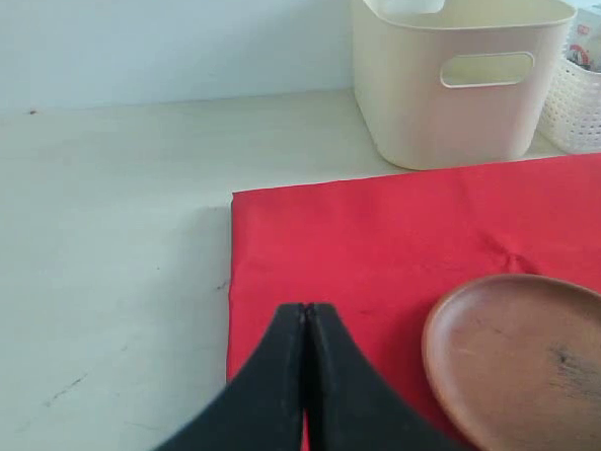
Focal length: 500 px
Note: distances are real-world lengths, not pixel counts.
The direct distance between point (60,236) and point (273,182) works out to 0.189 metres.
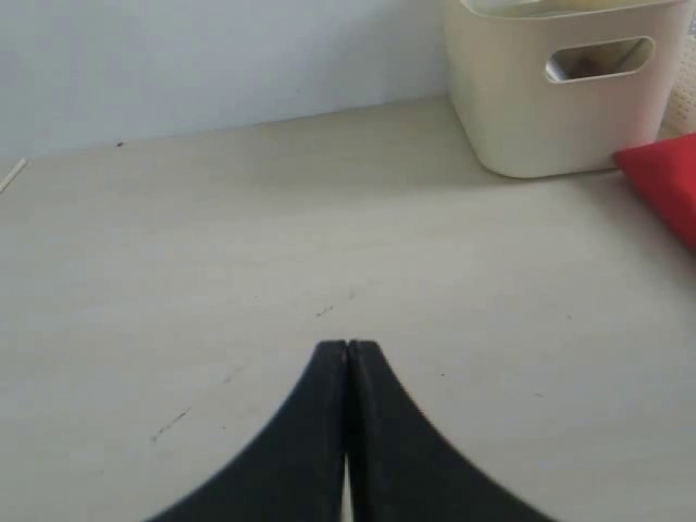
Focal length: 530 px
The direct distance between point (563,59) and point (198,174) works out to 0.377 metres.
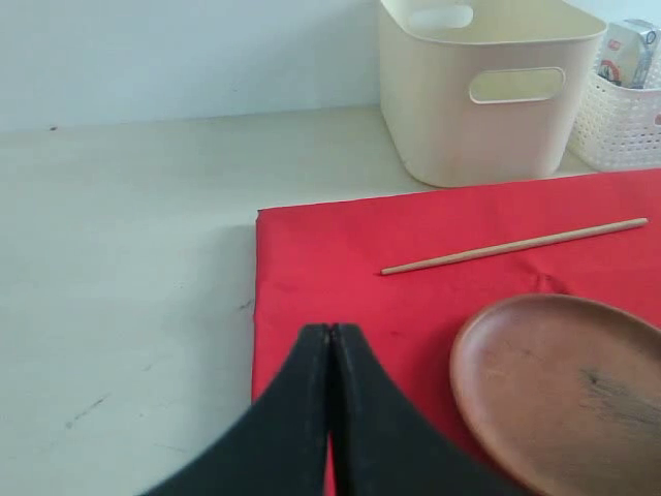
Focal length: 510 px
The direct distance between point (630,307) and point (260,95) works out to 0.467 metres.
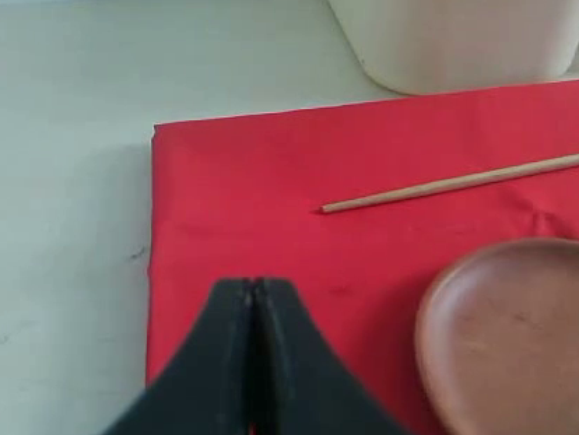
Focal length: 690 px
The direct distance between point (508,368) and point (403,309) works out to 0.051 metres.
